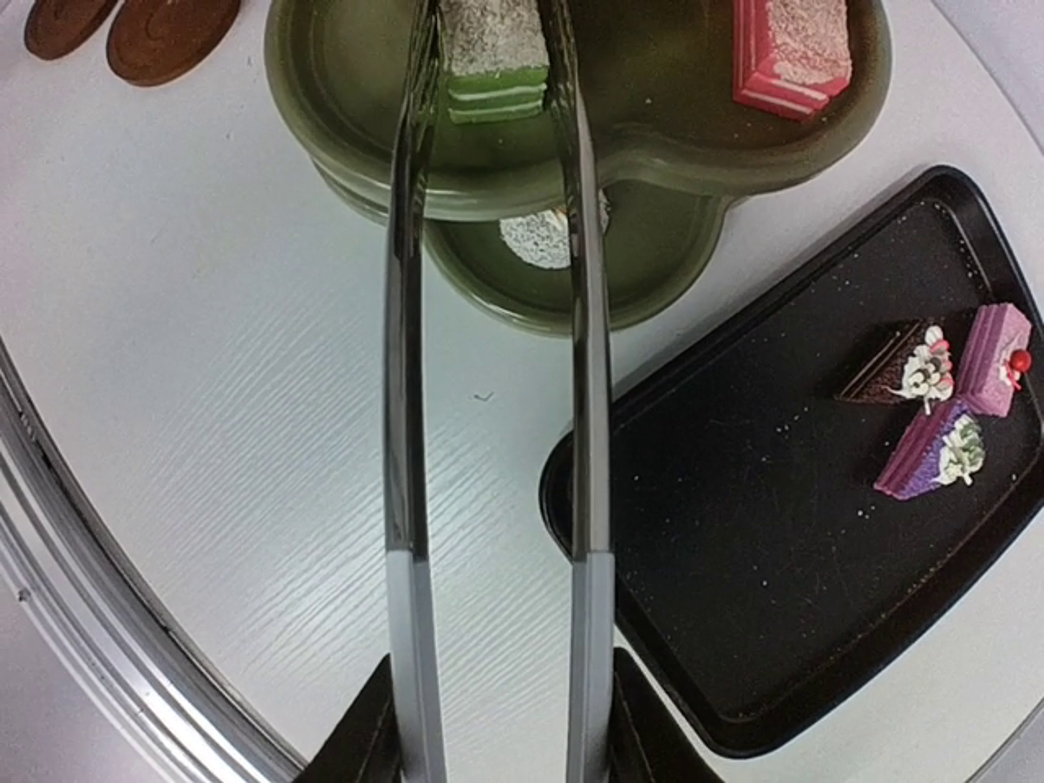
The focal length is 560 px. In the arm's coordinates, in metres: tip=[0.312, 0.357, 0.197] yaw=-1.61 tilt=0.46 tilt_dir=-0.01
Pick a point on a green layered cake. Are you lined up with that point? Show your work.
Green layered cake: at (495, 48)
Spot straight below the gripper: (514, 492)
Error right in the image ≈ 0.000 m
Error up in the image ≈ 0.140 m
Image right, in the arm's axes = (cos(yaw), sin(yaw)) = (cos(-1.61), sin(-1.61)) = (-0.039, -0.999)
Image up, in the arm's axes = (-sin(yaw), cos(yaw)) = (0.999, -0.039)
Move = error right · image right + error up · image up = 0.000 · (-0.039, -0.999) + 0.140 · (0.999, -0.039) = (0.140, -0.005) m
Goal = tip + move = (0.312, 0.357) + (0.140, -0.005) = (0.452, 0.352) m
Distance to move = √(0.140² + (-0.005)²) = 0.140 m
Lined up (within 0.02 m)? 0.140 ≥ 0.02, so no
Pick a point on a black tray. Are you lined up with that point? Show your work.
Black tray: at (777, 579)
Spot straight below the gripper: (514, 492)
Error right in the image ≈ 0.152 m
Error up in the image ≈ -0.059 m
Image right, in the arm's axes = (cos(yaw), sin(yaw)) = (cos(-1.61), sin(-1.61)) = (-0.039, -0.999)
Image up, in the arm's axes = (-sin(yaw), cos(yaw)) = (0.999, -0.039)
Move = error right · image right + error up · image up = 0.152 · (-0.039, -0.999) + (-0.059) · (0.999, -0.039) = (-0.065, -0.150) m
Goal = tip + move = (0.312, 0.357) + (-0.065, -0.150) = (0.247, 0.207) m
Distance to move = √((-0.065)² + (-0.150)²) = 0.163 m
Lined up (within 0.02 m)? 0.163 ≥ 0.02, so no
